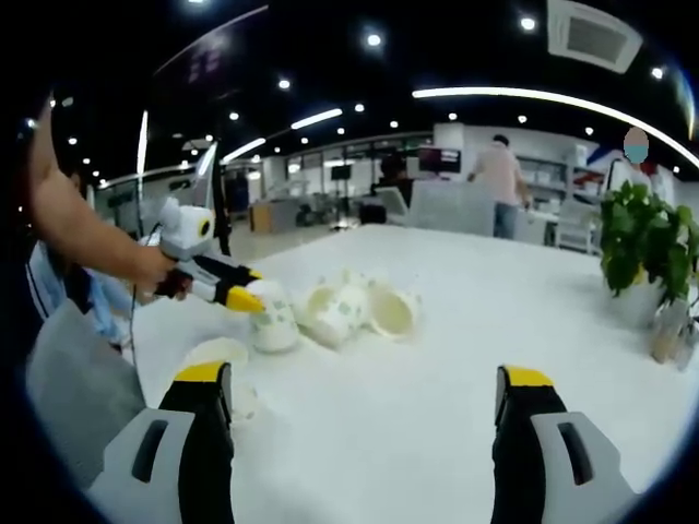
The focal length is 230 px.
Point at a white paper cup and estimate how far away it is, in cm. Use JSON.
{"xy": [345, 313], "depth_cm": 31.6}
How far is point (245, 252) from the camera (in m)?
3.869
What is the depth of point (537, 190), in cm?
357.0
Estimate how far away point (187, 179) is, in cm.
471.6
